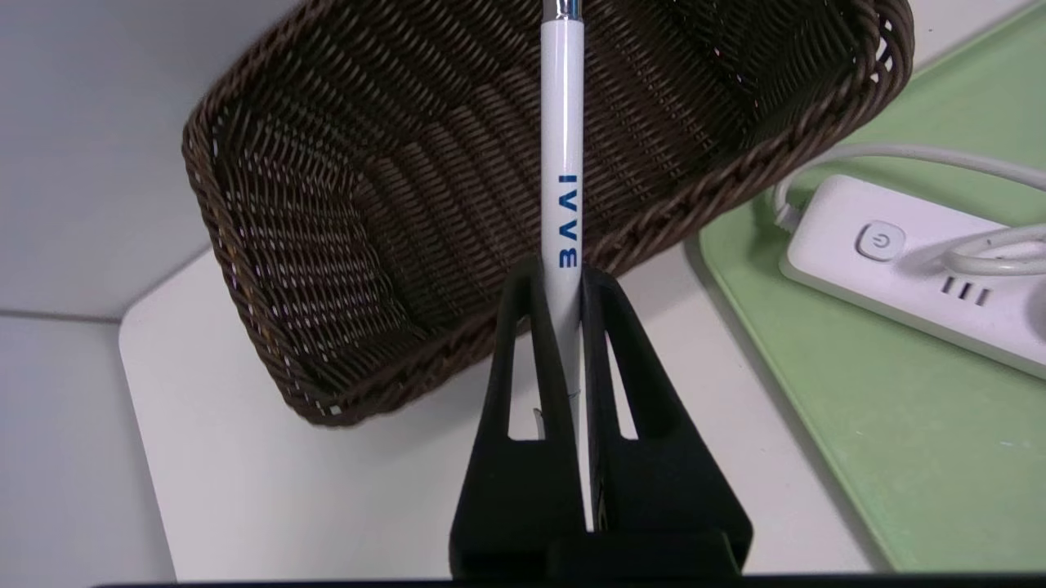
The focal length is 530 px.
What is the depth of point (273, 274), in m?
0.268
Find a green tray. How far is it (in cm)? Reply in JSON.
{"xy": [924, 417], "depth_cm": 24.3}
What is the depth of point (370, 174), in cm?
34.6
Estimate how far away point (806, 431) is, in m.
0.260
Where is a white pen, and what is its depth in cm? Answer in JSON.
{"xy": [565, 264], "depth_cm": 12.4}
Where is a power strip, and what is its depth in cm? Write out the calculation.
Pixel: (873, 238)
Endpoints: (911, 325), (956, 211)
Span in the image = sqrt((956 - 911)**2 + (325 - 211)**2) = 123 px
Real span ~ 5.2 cm
Depth = focal length * real span / span in the image = 530 * 5.2 / 123 = 22.4 cm
